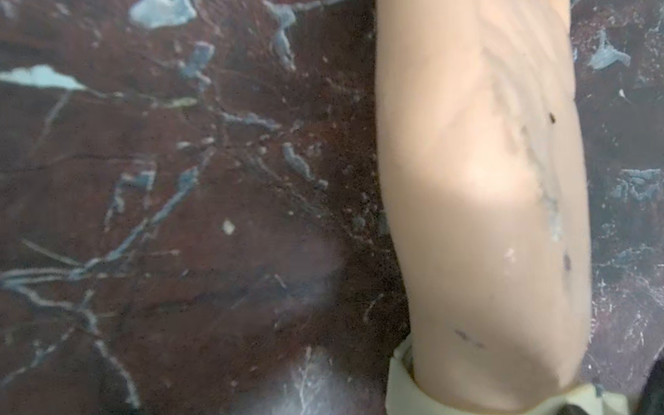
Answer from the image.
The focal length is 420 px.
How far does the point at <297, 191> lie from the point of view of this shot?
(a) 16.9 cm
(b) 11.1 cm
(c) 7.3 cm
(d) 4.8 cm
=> (b)
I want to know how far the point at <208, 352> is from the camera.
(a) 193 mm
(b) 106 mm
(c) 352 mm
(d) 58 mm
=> (b)
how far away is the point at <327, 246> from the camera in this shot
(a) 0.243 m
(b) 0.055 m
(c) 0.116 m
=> (c)
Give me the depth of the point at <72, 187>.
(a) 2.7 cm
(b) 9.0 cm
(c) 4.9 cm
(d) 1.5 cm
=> (b)
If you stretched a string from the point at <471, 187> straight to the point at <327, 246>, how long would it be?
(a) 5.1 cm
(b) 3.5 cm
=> (a)
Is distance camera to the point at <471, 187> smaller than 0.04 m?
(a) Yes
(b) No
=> (b)
